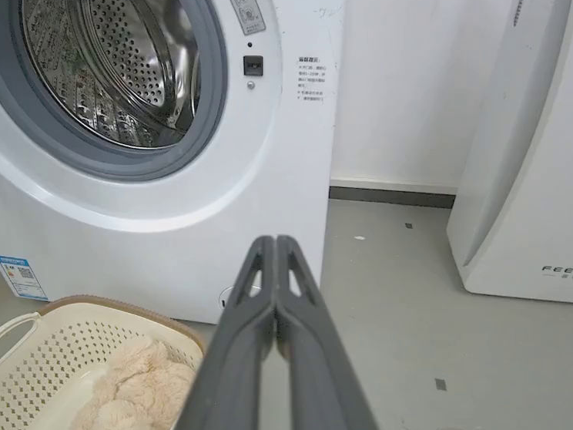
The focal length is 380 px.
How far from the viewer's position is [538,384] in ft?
2.066

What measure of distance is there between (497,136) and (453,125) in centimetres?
27.1

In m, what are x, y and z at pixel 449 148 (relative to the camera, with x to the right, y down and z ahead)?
(0.402, -0.165, 0.959)

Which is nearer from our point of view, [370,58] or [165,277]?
[165,277]

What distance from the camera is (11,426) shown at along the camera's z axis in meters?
0.501

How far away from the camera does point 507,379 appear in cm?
63.9

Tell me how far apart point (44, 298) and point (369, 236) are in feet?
2.426

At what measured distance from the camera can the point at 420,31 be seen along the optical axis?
2.701 feet

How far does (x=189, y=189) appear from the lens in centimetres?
54.2

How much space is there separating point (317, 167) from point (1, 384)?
526 millimetres

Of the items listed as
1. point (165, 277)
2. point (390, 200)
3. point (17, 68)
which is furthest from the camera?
point (390, 200)

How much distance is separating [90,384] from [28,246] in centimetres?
26.1

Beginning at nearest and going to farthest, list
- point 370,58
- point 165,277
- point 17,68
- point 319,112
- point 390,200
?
point 319,112 → point 17,68 → point 165,277 → point 370,58 → point 390,200

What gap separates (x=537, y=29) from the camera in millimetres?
555

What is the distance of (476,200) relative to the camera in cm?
74.8

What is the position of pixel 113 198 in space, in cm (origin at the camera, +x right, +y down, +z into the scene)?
(-26.6, -2.6, 57.2)

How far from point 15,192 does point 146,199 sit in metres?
0.218

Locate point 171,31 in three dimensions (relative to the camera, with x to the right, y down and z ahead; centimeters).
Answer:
(-23.4, -37.3, 76.8)

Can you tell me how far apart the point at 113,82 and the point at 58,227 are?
31.2cm

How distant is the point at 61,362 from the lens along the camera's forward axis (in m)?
0.583

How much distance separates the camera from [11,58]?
503 mm

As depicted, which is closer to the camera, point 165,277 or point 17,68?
point 17,68

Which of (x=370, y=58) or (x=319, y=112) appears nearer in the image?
(x=319, y=112)
